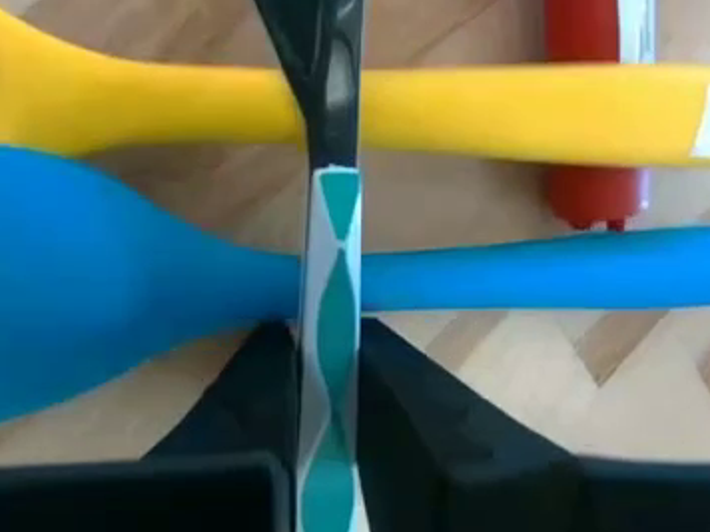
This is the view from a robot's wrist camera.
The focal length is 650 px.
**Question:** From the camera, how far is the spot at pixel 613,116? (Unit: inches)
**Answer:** Roughly 4.2 inches from the viewpoint.

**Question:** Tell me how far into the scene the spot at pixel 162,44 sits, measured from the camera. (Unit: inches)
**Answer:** Depth: 3.7 inches.

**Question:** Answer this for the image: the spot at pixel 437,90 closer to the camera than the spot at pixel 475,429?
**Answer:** no

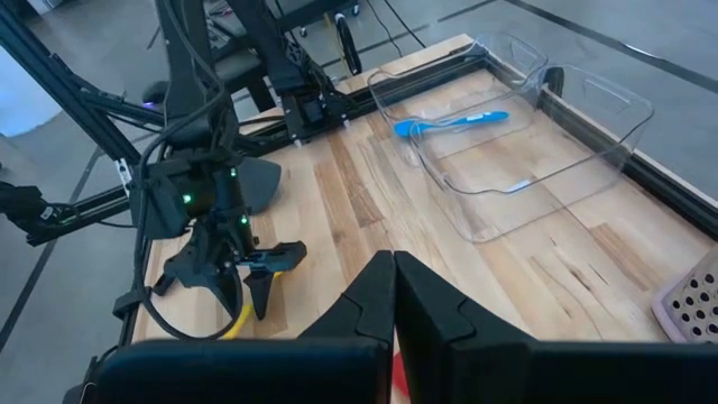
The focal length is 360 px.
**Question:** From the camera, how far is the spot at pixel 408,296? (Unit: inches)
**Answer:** Roughly 3.1 inches from the viewpoint.

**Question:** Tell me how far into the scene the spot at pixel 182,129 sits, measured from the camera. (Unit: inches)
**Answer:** Depth: 15.4 inches.

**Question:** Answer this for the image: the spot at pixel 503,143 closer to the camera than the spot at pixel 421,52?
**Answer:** yes

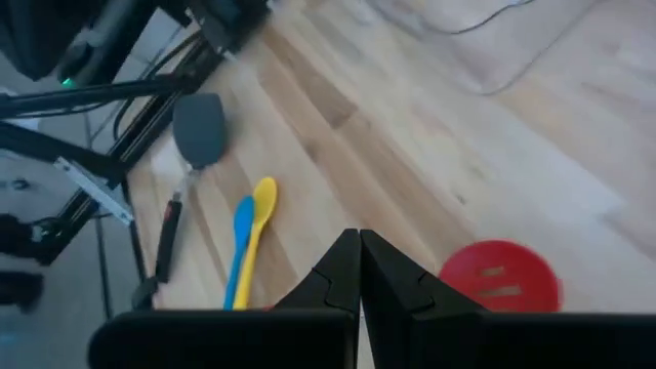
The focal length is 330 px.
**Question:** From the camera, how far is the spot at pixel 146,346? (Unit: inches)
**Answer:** Roughly 1.3 inches from the viewpoint.

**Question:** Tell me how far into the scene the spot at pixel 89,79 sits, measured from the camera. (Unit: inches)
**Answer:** Depth: 28.6 inches.

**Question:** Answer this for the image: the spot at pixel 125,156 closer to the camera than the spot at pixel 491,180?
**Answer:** no

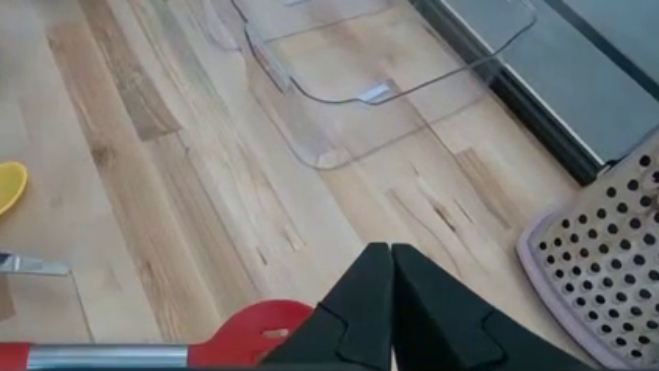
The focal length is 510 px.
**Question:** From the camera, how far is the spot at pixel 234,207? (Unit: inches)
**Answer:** Roughly 17.7 inches from the viewpoint.

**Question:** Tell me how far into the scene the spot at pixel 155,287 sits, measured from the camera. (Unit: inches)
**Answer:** Depth: 15.9 inches.

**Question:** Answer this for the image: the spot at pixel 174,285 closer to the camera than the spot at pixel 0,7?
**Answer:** yes

